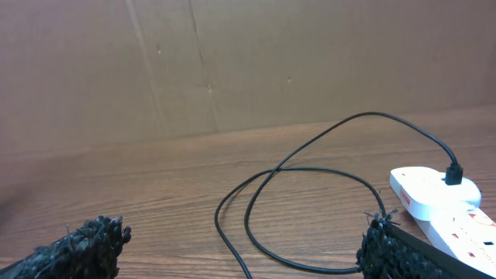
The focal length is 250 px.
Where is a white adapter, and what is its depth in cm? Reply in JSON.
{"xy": [442, 204], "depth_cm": 26.1}
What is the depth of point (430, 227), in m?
0.270
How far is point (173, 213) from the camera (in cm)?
39.7
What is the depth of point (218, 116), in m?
0.644
